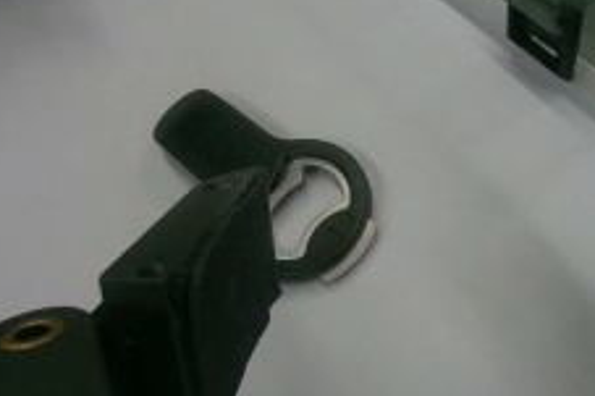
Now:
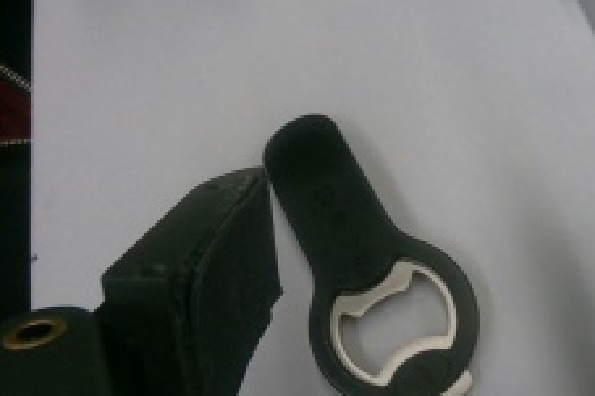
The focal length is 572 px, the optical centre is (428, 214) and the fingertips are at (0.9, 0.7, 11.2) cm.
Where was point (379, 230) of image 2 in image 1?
[263, 145]
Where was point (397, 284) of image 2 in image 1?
[291, 181]
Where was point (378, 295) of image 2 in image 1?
[278, 195]
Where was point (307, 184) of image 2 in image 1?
[199, 136]
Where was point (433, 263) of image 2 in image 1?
[318, 153]
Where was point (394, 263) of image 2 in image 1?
[285, 165]
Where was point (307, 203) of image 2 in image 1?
[203, 148]
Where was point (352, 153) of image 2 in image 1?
[230, 104]
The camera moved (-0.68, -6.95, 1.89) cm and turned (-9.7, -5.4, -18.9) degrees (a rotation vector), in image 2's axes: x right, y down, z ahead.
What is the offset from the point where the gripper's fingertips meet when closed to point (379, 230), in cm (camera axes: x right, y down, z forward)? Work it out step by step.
Same point in image 1: (263, 145)
Lens distortion: small
With the camera's turn undone = (263, 145) rotated by (9.7, 5.4, 18.9) degrees = (361, 5)
Shift in y = 5 − 230 = -225 px
Pixels from centre = 5 − 214 = -209 px
Depth = (focal length × move down − pixels from centre × move ahead) ÷ shift = (572 × (-6.95) − (-209) × 1.89) ÷ (-225) = (-3975.4 − (-395.01)) ÷ (-225) = -3580.39 ÷ (-225) = 15.9 cm
Right of the camera = (x − centre x) × depth ÷ focal length = (379 − 428) × 15.9 ÷ 572 = -1.4 cm
Down from the camera = (y − centre y) × depth ÷ focal length = (230 − 214) × 15.9 ÷ 572 = 0.4 cm
From the fingertips = (right, down, depth) − fingertips = (-1.4, 0.4, 15.9) − (0.9, 0.7, 11.2) = (-2.3, -0.3, 4.7) cm
Between the fingers? no
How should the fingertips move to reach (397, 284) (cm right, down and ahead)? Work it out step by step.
Same point in image 1: (291, 181)
Lens distortion: small
With the camera's turn undone = (291, 181) rotated by (9.7, 5.4, 18.9) degrees = (377, 50)
Shift in y = 50 − 284 = -234 px
Pixels from centre = 50 − 214 = -164 px
Depth = (focal length × move down − pixels from centre × move ahead) ÷ shift = (572 × (-6.95) − (-164) × 1.89) ÷ (-234) = (-3975.4 − (-309.96)) ÷ (-234) = -3665.44 ÷ (-234) = 15.7 cm
Right of the camera = (x − centre x) × depth ÷ focal length = (397 − 428) × 15.7 ÷ 572 = -0.9 cm
Down from the camera = (y − centre y) × depth ÷ focal length = (284 − 214) × 15.7 ÷ 572 = 1.9 cm
From the fingertips = (right, down, depth) − fingertips = (-0.9, 1.9, 15.7) − (0.9, 0.7, 11.2) = (-1.8, 1.2, 4.5) cm
Between the fingers? no
